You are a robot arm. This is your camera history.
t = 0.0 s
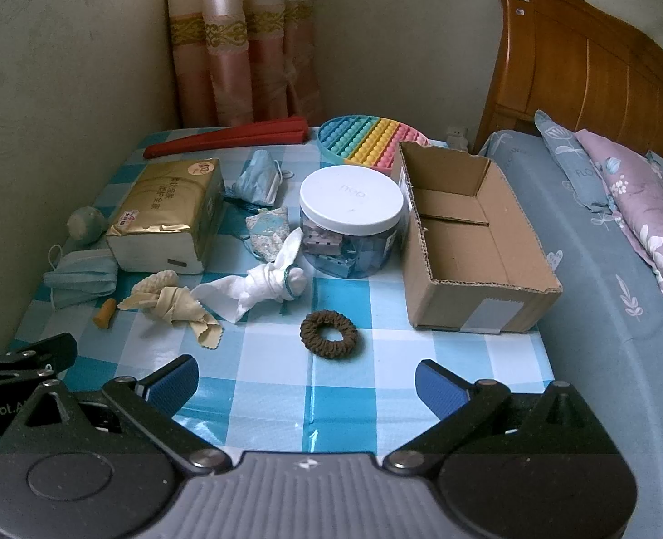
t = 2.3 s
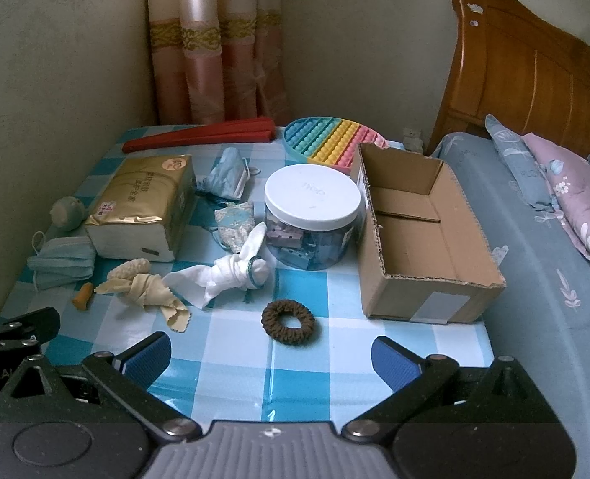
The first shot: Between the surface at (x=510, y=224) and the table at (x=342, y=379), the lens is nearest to the table at (x=342, y=379).
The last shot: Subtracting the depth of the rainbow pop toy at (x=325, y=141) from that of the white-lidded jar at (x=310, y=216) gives -238 mm.
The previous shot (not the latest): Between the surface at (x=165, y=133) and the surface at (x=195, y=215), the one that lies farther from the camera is the surface at (x=165, y=133).
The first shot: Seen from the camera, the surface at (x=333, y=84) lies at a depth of 1085 mm.
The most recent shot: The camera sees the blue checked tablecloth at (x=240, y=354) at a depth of 250 mm.
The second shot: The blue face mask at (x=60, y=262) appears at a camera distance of 262 mm.
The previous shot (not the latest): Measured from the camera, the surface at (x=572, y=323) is 579 mm away.
